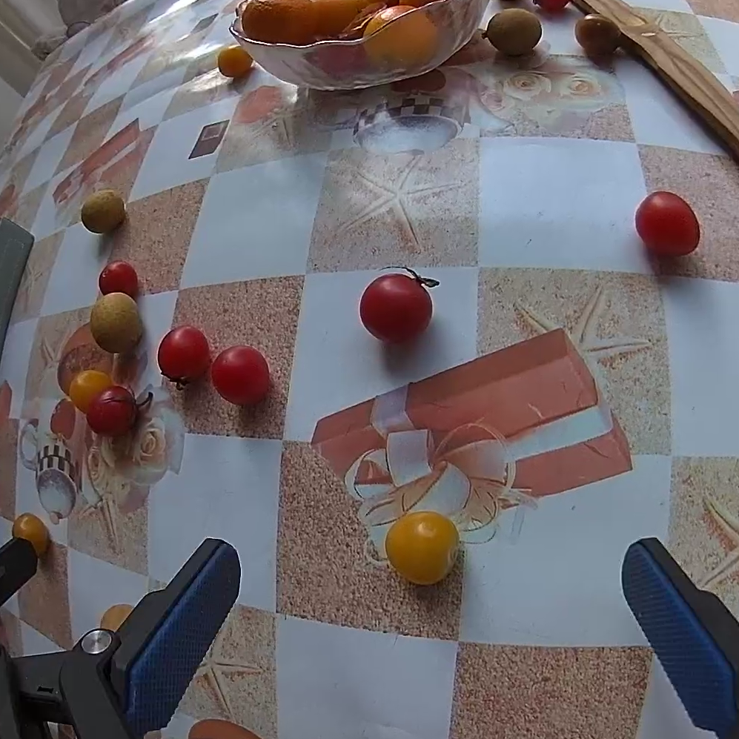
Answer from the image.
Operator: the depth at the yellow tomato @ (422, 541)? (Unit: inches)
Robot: I'd estimate 5.0 inches.
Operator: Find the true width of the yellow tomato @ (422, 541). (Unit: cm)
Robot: Maybe 2.1 centimetres.
